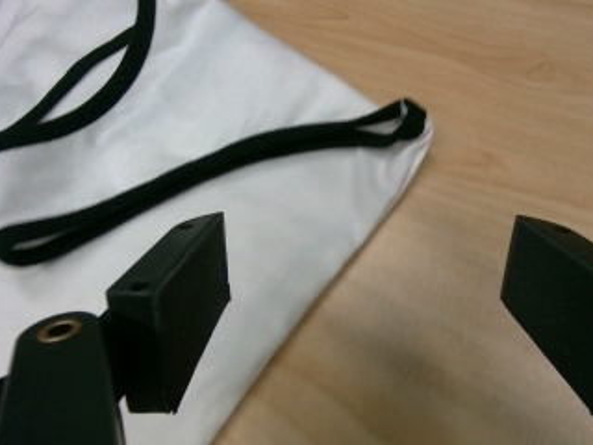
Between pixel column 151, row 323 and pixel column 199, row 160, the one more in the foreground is pixel column 151, row 323.
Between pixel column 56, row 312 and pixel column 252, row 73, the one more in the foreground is pixel column 56, row 312.
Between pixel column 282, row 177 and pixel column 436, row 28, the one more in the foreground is pixel column 282, row 177.
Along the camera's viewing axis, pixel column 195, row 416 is 13.2 centimetres out.
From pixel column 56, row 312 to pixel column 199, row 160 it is 8.1 centimetres.
